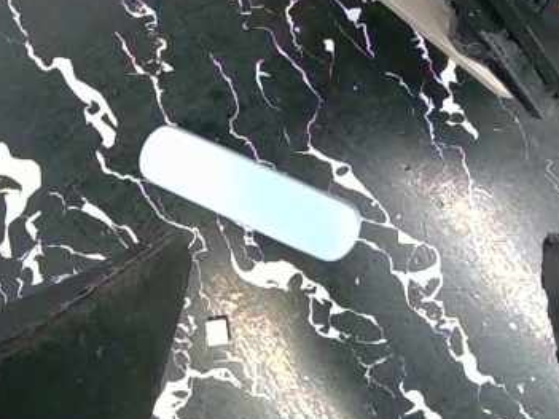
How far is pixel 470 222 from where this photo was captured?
1.046 ft

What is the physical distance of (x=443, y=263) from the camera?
0.320 m

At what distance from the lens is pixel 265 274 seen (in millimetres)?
326

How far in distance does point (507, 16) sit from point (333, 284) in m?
0.174

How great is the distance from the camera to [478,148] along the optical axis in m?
0.317

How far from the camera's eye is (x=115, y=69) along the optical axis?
0.327 m

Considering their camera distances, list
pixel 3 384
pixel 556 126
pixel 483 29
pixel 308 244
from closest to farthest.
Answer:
pixel 3 384 < pixel 483 29 < pixel 308 244 < pixel 556 126

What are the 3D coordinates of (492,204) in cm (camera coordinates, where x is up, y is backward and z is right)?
(0.2, -31.8, 11.3)

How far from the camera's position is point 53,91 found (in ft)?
1.081

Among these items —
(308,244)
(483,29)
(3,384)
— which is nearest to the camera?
(3,384)

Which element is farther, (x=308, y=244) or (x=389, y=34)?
(x=389, y=34)

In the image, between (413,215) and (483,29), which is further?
(413,215)

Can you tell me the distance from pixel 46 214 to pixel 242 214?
0.113m

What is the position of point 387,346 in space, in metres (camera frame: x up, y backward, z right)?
(-0.071, -0.324, 0.057)

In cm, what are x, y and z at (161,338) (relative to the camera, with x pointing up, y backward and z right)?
(-2.7, -13.9, -2.4)

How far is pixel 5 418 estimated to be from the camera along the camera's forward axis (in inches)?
3.26

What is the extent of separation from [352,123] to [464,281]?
0.333 ft

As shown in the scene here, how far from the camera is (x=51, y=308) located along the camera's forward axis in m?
0.100

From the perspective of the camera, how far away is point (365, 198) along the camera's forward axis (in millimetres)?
322

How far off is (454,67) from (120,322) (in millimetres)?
253

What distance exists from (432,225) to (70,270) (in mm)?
185

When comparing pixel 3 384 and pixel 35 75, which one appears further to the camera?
pixel 35 75

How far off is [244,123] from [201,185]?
2.18 inches
